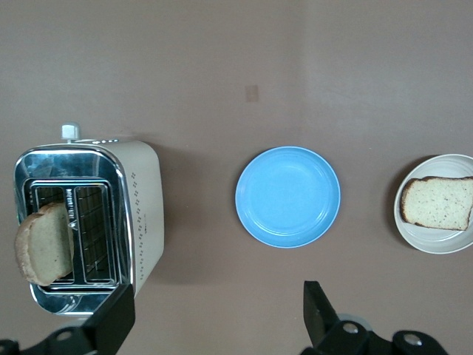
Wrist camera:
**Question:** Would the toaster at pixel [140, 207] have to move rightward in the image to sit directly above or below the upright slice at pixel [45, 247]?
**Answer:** no

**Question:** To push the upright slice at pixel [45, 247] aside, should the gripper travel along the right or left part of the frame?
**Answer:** left

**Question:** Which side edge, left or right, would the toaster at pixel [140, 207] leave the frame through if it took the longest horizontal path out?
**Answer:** right

